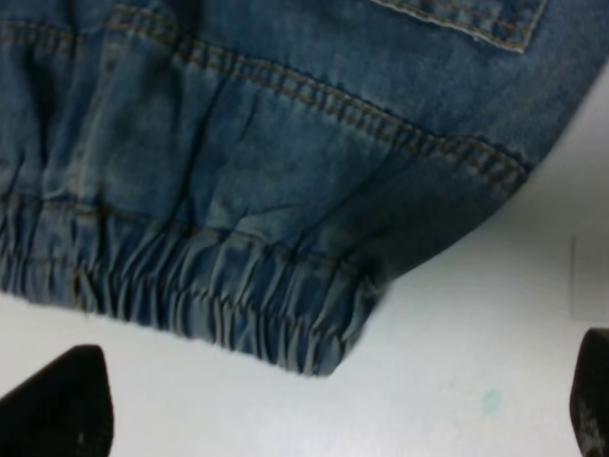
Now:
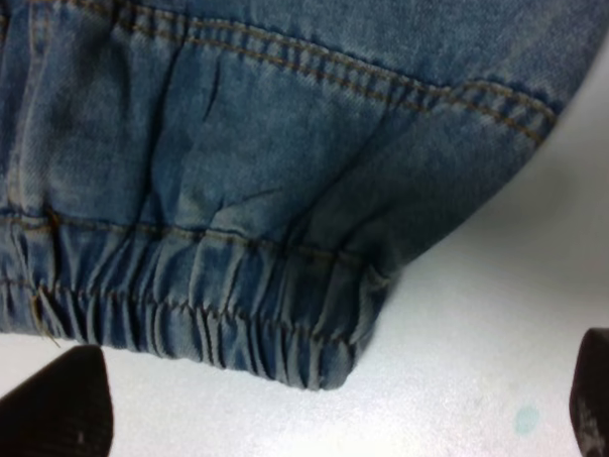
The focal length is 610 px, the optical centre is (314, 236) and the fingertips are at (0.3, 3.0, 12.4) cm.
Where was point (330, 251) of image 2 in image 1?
[334, 260]
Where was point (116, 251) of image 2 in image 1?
[152, 242]
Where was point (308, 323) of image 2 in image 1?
[308, 319]
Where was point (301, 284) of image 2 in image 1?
[307, 286]
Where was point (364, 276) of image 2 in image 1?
[360, 284]
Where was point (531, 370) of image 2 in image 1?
[495, 362]
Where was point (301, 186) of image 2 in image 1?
[315, 204]
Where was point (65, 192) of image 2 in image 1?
[117, 187]
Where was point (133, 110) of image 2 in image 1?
[181, 126]
